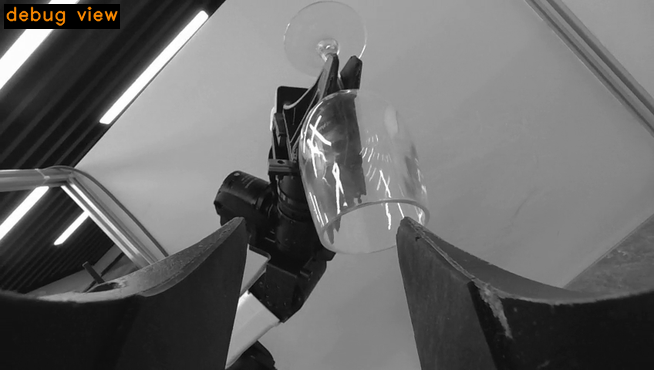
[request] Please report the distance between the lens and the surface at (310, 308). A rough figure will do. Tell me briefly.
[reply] Around 78 centimeters.
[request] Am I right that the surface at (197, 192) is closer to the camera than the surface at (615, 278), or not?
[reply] no
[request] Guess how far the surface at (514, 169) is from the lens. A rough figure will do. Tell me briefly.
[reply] Looks like 72 centimeters.
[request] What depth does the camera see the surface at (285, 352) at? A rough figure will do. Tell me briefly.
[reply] 80 centimeters, roughly.
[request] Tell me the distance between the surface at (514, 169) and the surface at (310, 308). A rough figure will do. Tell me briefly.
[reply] Around 55 centimeters.
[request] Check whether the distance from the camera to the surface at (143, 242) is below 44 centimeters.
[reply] no
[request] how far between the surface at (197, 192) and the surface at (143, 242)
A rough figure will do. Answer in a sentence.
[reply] It's about 18 centimeters.
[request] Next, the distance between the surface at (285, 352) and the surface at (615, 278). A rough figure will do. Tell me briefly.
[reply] Approximately 69 centimeters.
